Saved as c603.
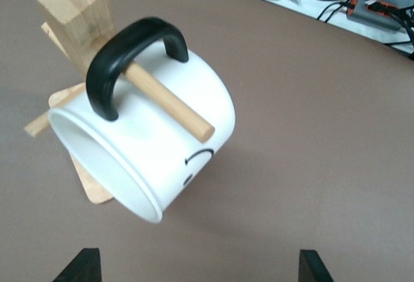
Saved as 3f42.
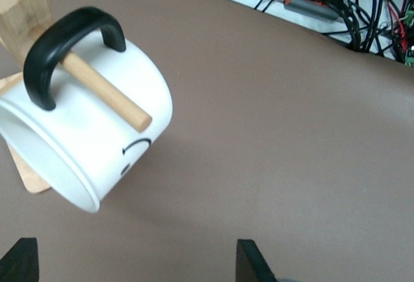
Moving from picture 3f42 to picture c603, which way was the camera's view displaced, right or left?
left

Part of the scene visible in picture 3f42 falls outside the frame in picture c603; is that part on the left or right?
right

